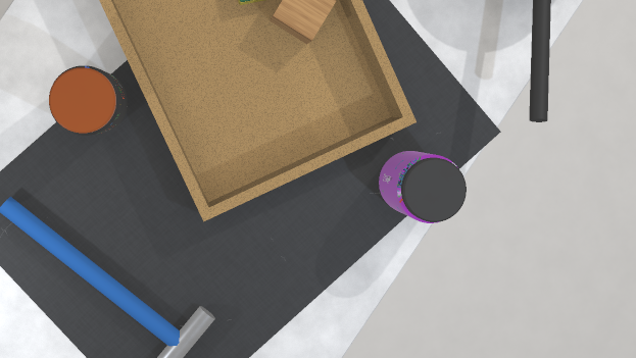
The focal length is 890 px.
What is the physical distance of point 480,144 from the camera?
1.239 m

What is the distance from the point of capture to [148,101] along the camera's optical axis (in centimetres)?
110.3

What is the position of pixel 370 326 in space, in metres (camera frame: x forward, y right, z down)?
(1.987, 0.115, 0.327)

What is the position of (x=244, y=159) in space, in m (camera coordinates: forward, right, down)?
(1.196, -0.099, -0.026)

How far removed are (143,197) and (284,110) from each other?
0.726 feet

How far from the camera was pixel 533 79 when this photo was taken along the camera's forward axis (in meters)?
1.108

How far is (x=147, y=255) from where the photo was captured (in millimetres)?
1191

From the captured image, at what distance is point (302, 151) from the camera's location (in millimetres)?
1205

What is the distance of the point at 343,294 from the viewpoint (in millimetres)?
1230

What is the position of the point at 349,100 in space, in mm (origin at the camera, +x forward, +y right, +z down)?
(1208, 43, -106)

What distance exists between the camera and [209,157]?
3.903ft

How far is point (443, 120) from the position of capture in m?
1.230

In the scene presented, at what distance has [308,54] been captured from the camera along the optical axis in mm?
1197
